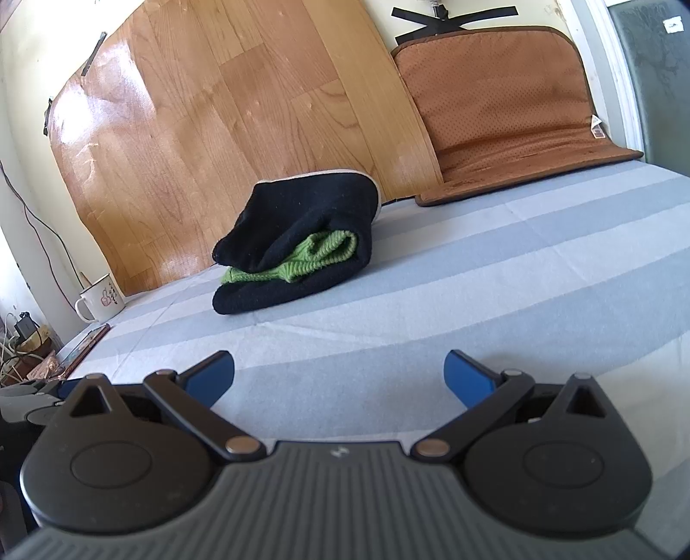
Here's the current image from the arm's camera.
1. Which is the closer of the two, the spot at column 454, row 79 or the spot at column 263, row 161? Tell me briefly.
Looks like the spot at column 454, row 79.
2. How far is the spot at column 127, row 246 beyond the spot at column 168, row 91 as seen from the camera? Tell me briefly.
Roughly 17.1 centimetres farther from the camera.
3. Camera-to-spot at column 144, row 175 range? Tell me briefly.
53.9 centimetres.
